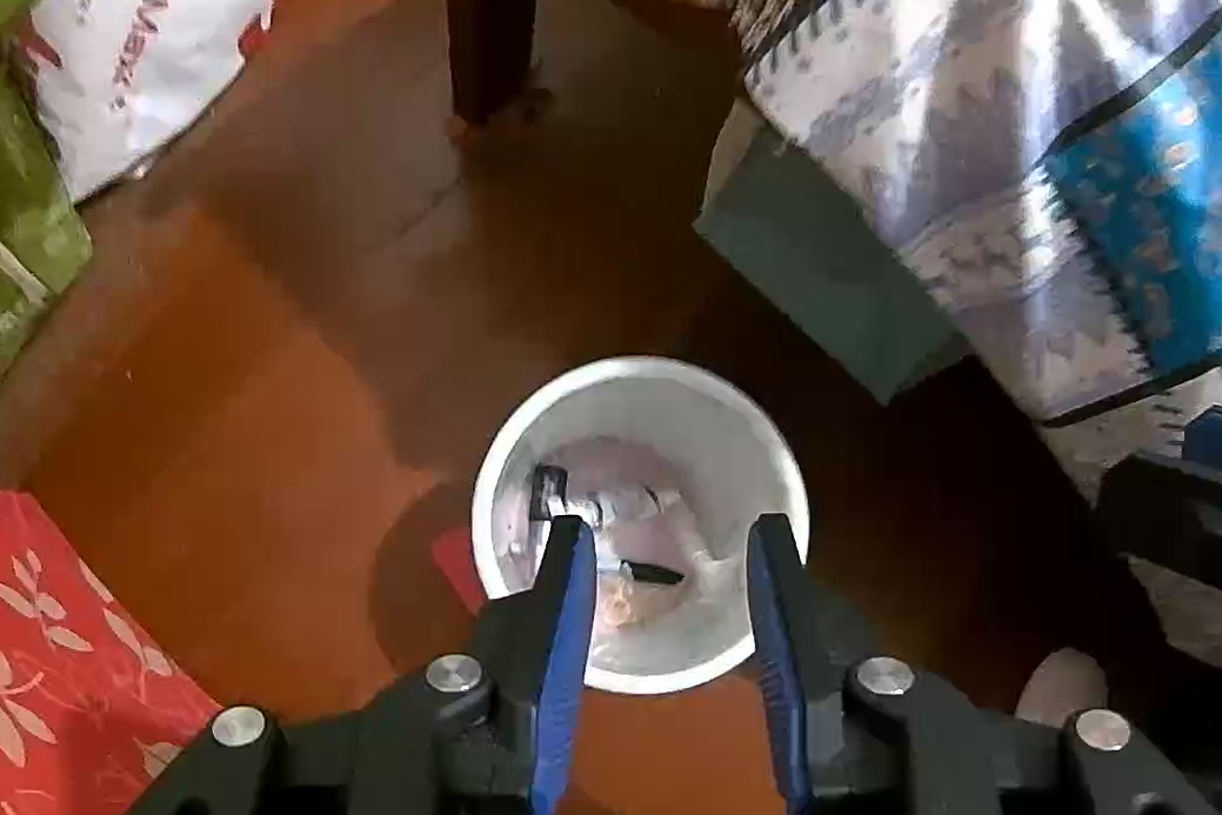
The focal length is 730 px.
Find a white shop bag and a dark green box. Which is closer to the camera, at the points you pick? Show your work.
White shop bag: pixel (160, 24), depth ≈ 46.3 cm
Dark green box: pixel (819, 271), depth ≈ 58.2 cm
Compare the depths: 46.3 < 58.2
Answer: white shop bag
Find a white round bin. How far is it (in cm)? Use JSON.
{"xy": [645, 373], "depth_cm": 40.3}
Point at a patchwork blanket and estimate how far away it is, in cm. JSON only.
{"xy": [1089, 47], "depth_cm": 22.9}
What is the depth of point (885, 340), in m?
0.587
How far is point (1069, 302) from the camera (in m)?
0.283
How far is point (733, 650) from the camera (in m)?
0.370
